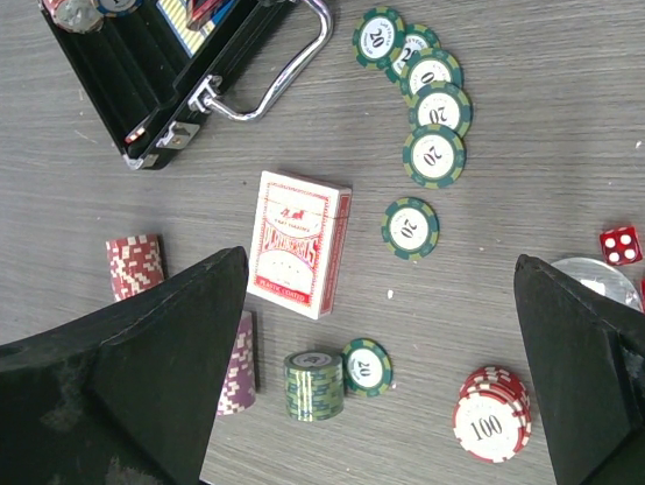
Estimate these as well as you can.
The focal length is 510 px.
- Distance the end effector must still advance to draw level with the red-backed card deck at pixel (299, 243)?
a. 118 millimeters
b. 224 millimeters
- a.
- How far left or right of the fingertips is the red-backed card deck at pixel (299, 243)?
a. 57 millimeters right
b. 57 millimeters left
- b.
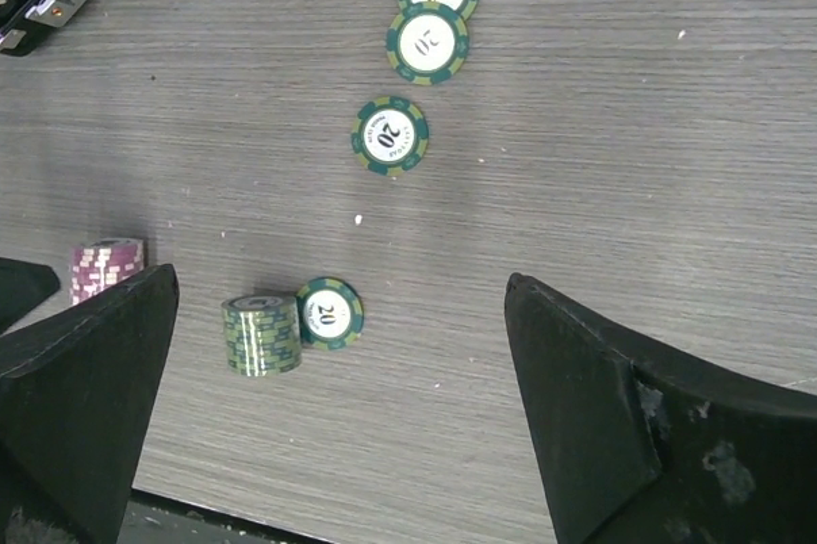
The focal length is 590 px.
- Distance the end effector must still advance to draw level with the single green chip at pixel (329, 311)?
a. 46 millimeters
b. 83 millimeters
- b.
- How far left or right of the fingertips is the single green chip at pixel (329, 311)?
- 8 millimeters left
